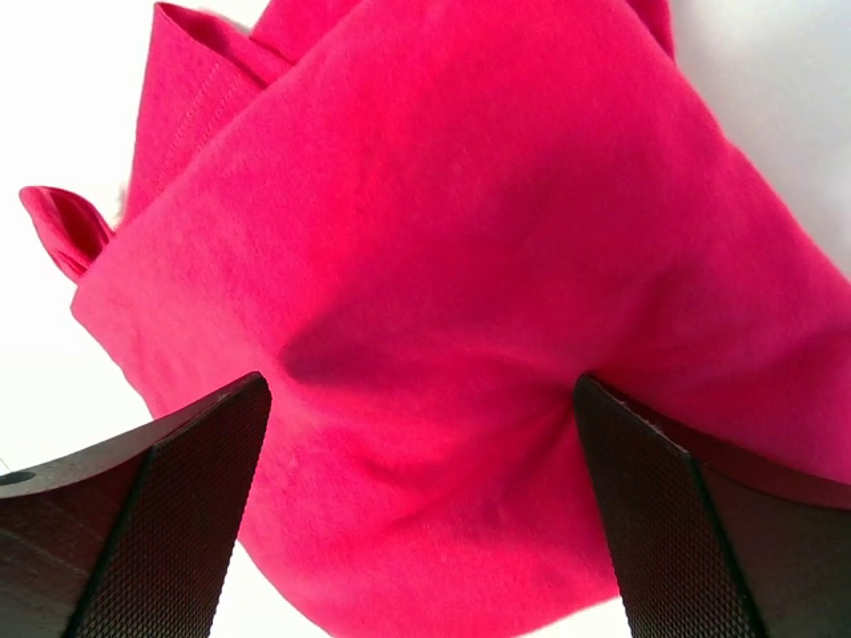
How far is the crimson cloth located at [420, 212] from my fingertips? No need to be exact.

5 cm

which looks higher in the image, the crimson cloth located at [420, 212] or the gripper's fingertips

the crimson cloth located at [420, 212]

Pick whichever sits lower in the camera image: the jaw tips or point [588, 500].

point [588, 500]

